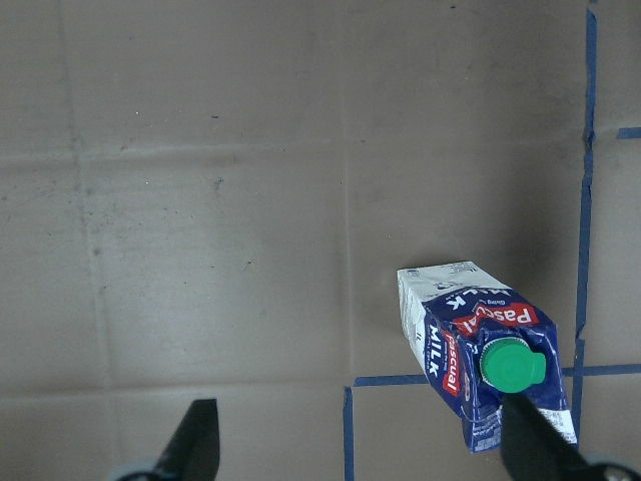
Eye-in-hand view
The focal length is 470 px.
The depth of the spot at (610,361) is 47.6 cm.
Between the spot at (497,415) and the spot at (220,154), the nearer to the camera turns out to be the spot at (497,415).
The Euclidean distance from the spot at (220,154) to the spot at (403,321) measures 23.4 cm.
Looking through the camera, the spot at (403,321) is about 44.4 cm away.
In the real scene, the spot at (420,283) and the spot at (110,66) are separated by 34.4 cm, point to point.
